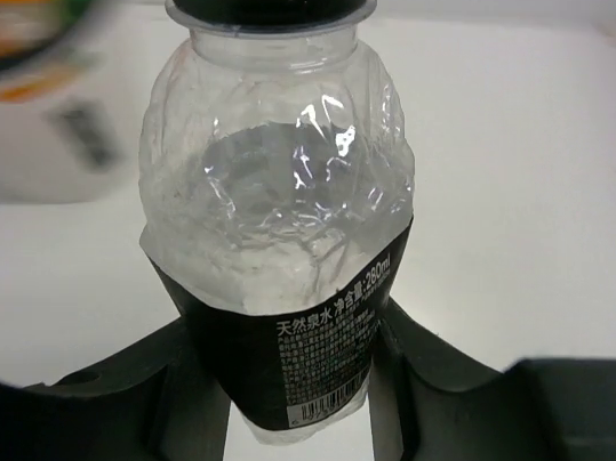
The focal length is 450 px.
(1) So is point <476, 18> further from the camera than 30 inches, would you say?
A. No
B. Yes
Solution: A
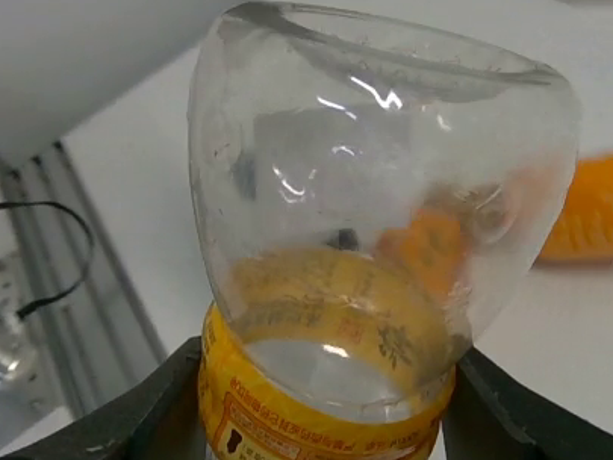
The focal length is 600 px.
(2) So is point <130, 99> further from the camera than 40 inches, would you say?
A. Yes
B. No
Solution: B
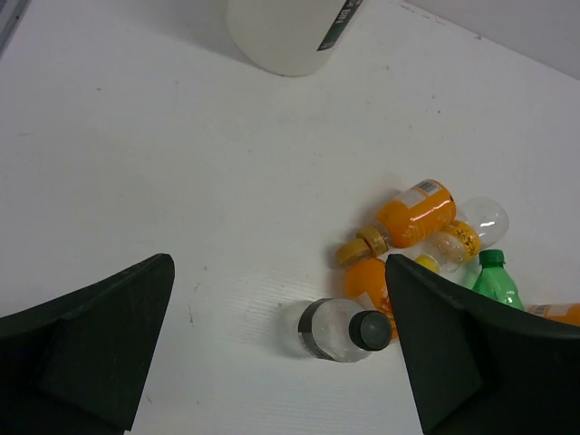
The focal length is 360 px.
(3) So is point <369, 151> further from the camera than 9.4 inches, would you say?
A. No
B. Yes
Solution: B
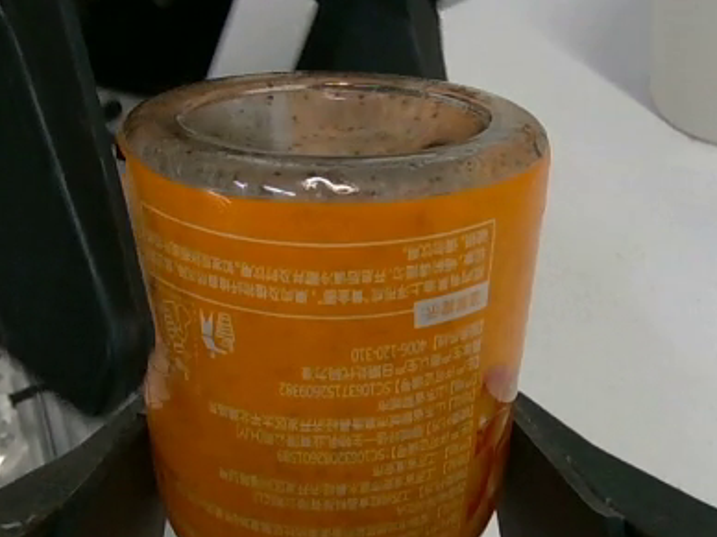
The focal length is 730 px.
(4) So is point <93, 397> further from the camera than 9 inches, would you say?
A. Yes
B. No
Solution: B
